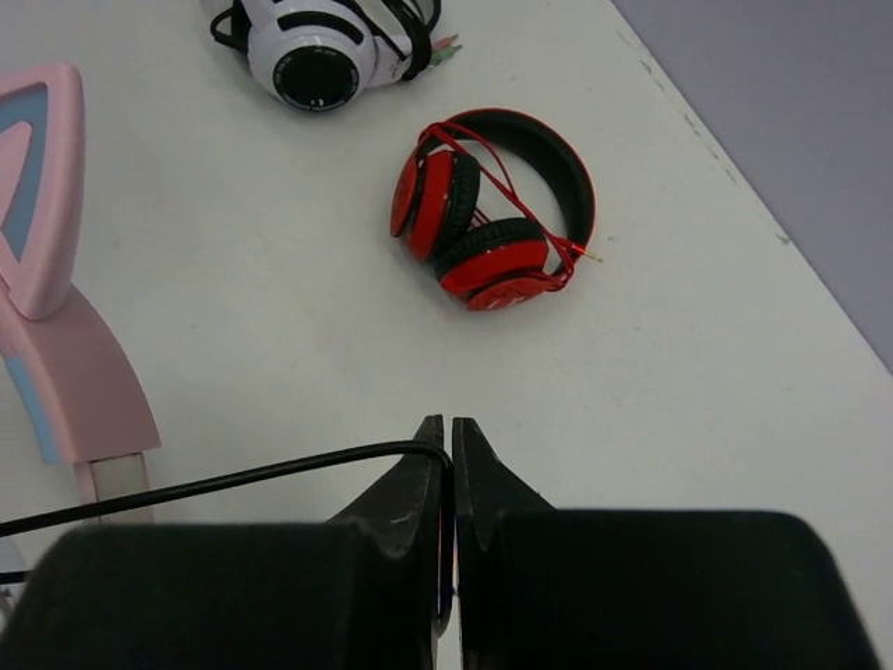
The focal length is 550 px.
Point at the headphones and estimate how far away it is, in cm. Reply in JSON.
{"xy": [484, 261], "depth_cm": 38.8}
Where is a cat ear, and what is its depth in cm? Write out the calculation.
Pixel: (42, 98)
Edges: (42, 66), (42, 317)
Size in the image = 317 - 66 = 251 px
Physical size ~ 5.1 cm
Distance from the camera = focal length * physical size / size in the image = 550 * 5.1 / 251 = 11.2 cm
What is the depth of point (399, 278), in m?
0.453
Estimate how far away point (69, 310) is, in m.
0.118
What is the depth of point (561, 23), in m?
0.563
